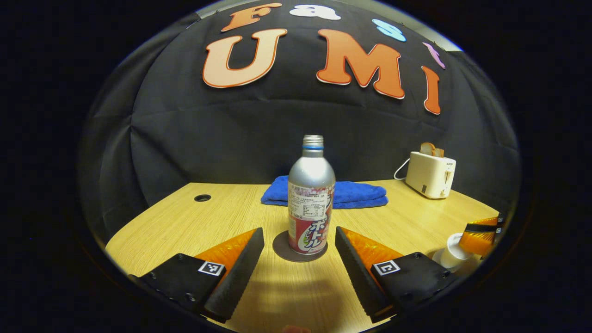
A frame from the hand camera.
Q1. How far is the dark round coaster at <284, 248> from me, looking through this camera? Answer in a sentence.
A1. The depth of the dark round coaster at <284, 248> is 0.200 m.

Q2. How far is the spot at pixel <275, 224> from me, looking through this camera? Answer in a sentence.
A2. The depth of the spot at pixel <275, 224> is 0.277 m.

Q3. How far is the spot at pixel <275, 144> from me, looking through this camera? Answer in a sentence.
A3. The depth of the spot at pixel <275, 144> is 0.448 m.

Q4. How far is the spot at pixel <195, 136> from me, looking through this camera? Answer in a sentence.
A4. The depth of the spot at pixel <195, 136> is 0.395 m.

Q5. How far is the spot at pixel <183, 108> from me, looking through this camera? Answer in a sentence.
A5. The depth of the spot at pixel <183, 108> is 0.345 m.

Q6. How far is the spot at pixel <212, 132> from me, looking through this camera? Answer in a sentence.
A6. The depth of the spot at pixel <212, 132> is 0.403 m.

